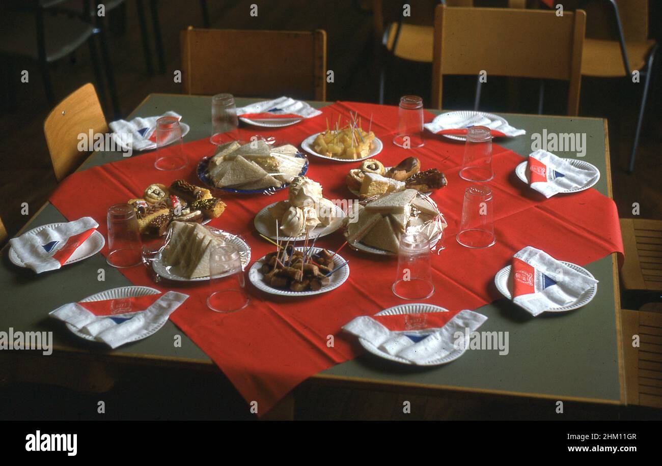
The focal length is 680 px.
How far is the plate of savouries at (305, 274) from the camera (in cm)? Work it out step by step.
Opposite edges: (248, 272), (349, 272)
Actual span ≈ 21.7 cm
Span in pixels = 349 - 248 = 101 px
Distance = focal length × actual span / span in pixels = 680 × 21.7 / 101 = 146.1 cm
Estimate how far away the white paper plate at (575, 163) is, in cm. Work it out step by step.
Opposite edges: (515, 175), (600, 175)
Actual span ≈ 23.3 cm
Span in pixels = 600 - 515 = 85 px
Distance = focal length × actual span / span in pixels = 680 × 23.3 / 85 = 186.4 cm
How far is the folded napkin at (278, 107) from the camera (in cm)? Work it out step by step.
Opposite edges: (236, 109), (321, 112)
Actual span ≈ 28.6 cm
Span in pixels = √((321 - 236)² + (112 - 109)²) = 85 px
Distance = focal length × actual span / span in pixels = 680 × 28.6 / 85 = 228.8 cm
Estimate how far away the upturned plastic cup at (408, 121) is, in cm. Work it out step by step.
Opposite edges: (408, 95), (408, 148)
Actual span ≈ 16.4 cm
Span in pixels = 148 - 95 = 53 px
Distance = focal length × actual span / span in pixels = 680 × 16.4 / 53 = 210.4 cm
